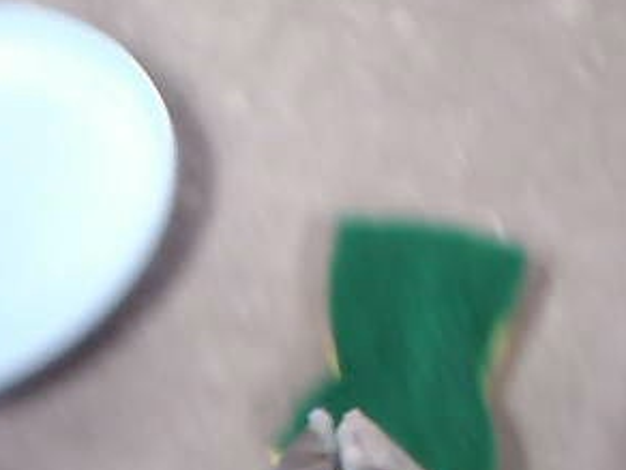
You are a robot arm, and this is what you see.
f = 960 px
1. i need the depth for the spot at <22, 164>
40.4 cm.
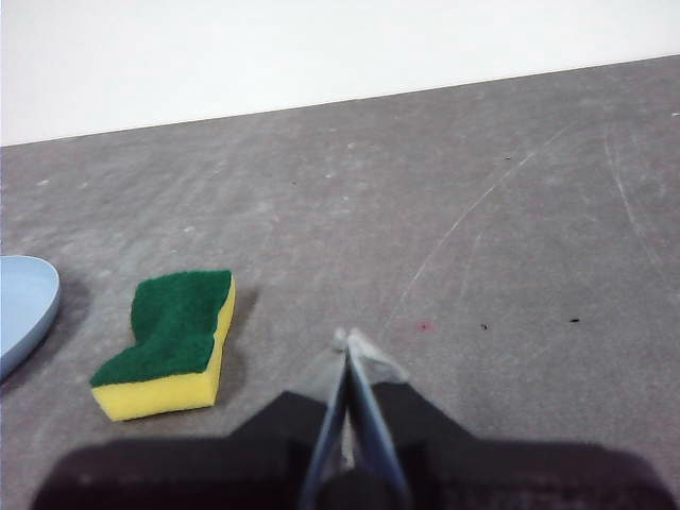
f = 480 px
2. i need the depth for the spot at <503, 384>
26.1 cm.
